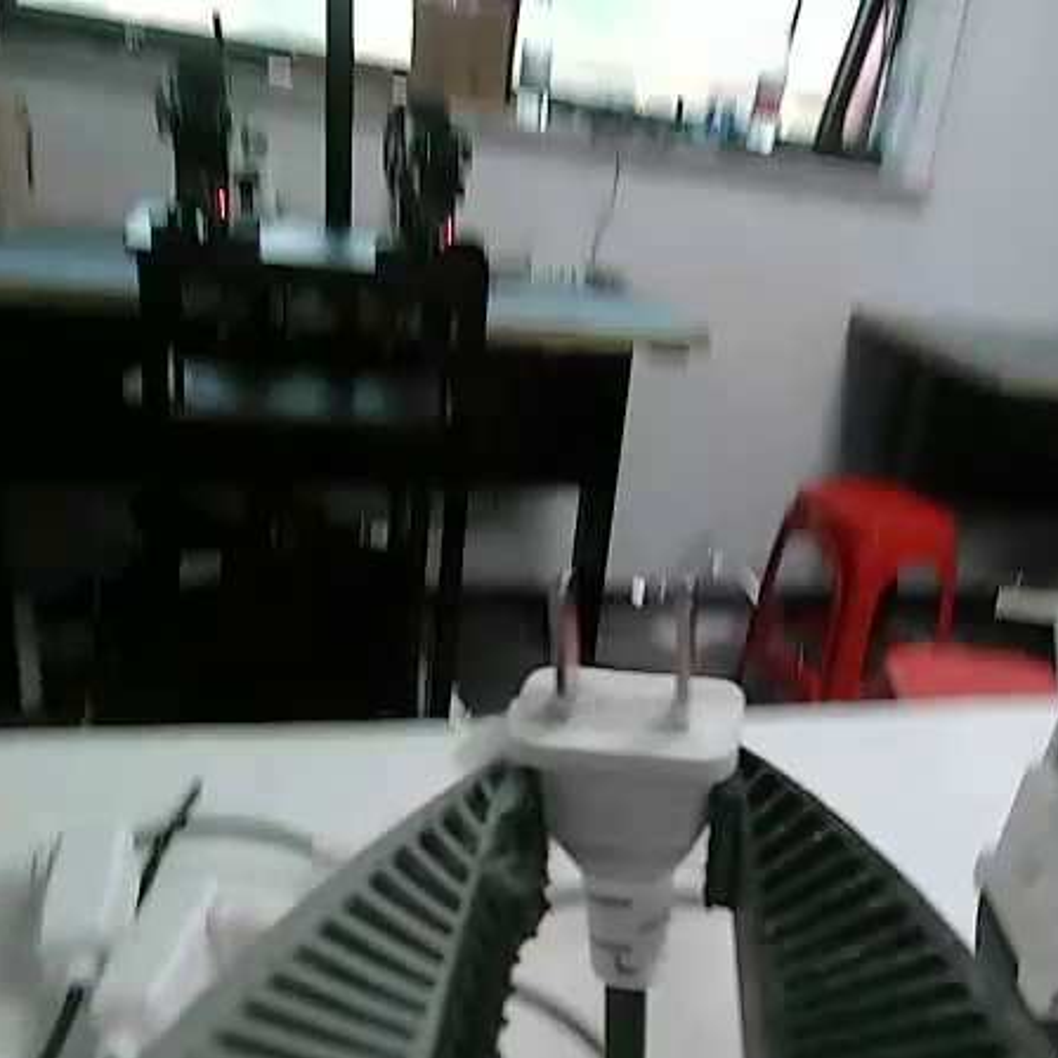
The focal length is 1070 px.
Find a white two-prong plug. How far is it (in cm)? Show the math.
Location: (629, 778)
Edges: (507, 726), (704, 805)
Apparent size = √((704 − 507)² + (805 − 726)²) = 212 px
True size ≈ 2.4 cm
Distance = focal length × true size / apparent size = 1070 × 2.4 / 212 = 12.1 cm
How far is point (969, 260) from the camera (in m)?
1.970
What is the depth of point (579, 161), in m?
1.766
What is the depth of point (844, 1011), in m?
0.087
